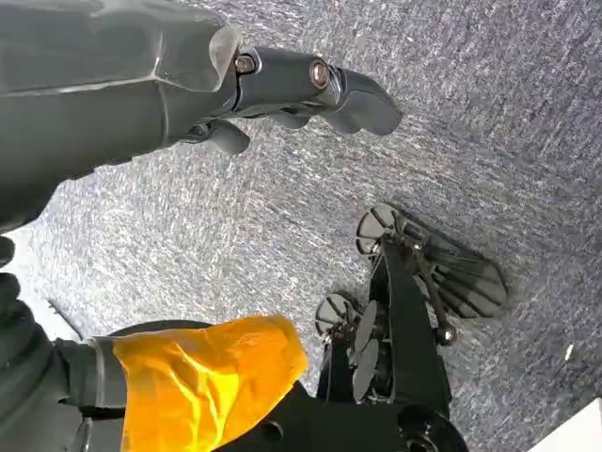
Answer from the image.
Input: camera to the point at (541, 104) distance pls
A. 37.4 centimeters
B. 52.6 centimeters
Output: B
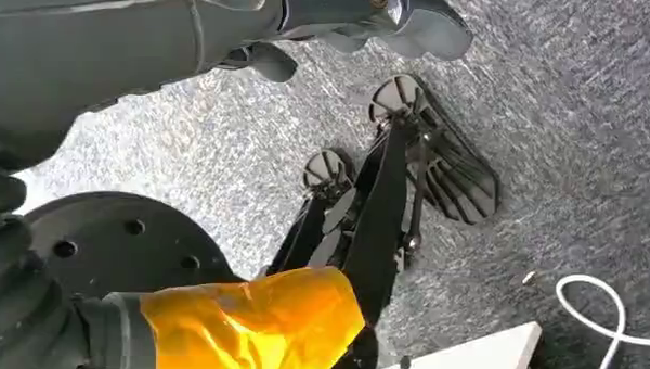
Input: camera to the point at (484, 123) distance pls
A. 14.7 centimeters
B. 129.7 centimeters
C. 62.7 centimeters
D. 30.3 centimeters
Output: C
